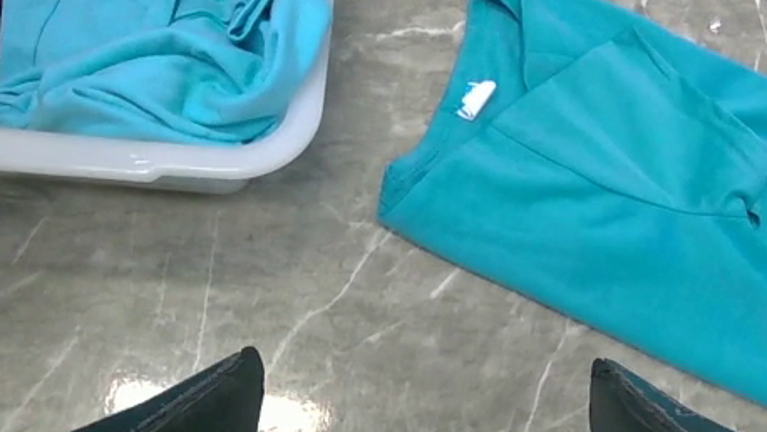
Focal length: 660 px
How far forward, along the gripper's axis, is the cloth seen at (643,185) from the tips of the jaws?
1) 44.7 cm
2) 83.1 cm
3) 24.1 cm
3
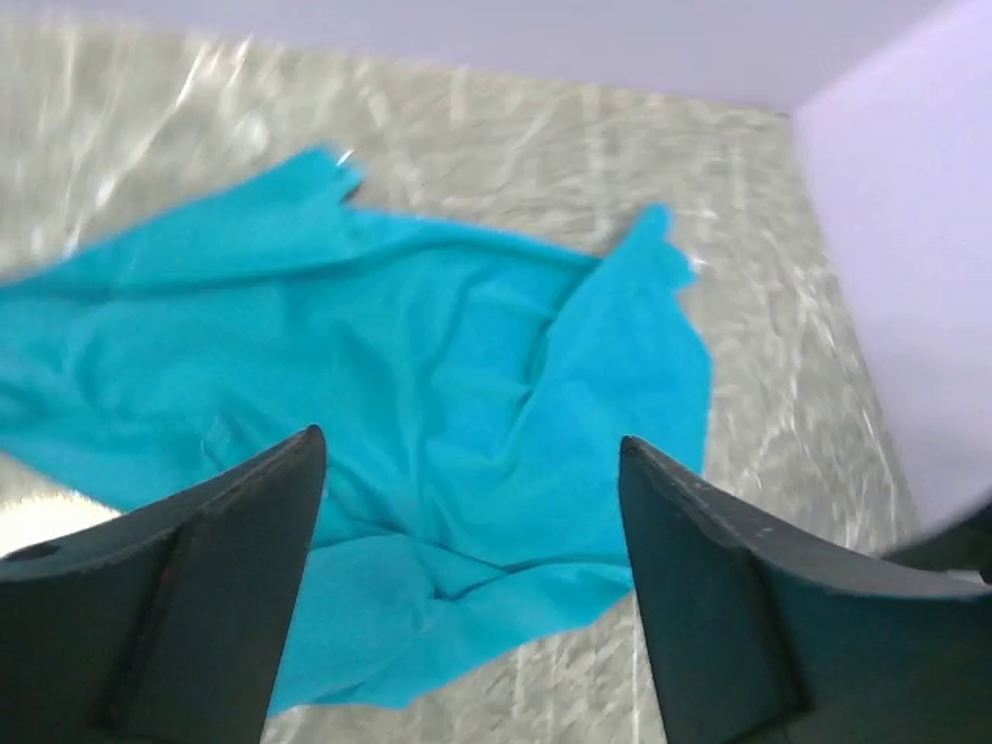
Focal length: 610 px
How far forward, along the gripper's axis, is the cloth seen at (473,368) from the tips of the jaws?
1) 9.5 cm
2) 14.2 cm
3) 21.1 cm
3
